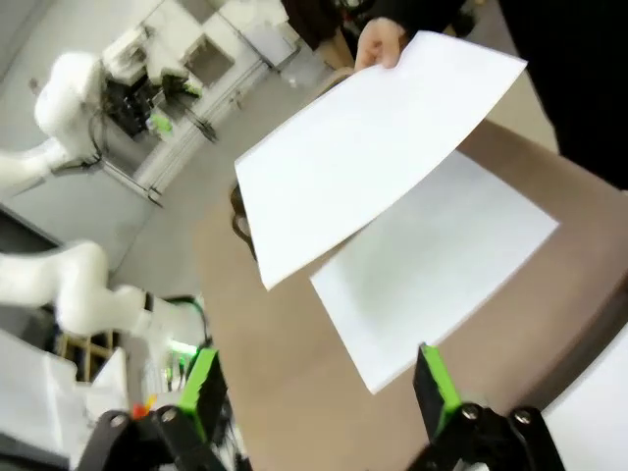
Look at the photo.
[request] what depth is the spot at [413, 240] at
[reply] roughly 460 millimetres
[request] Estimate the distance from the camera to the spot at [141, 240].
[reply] roughly 4044 millimetres
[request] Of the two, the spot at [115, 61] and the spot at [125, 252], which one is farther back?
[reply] the spot at [125, 252]
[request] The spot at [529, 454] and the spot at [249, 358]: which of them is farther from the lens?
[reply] the spot at [249, 358]
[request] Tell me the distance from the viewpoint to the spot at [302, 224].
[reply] roughly 321 millimetres
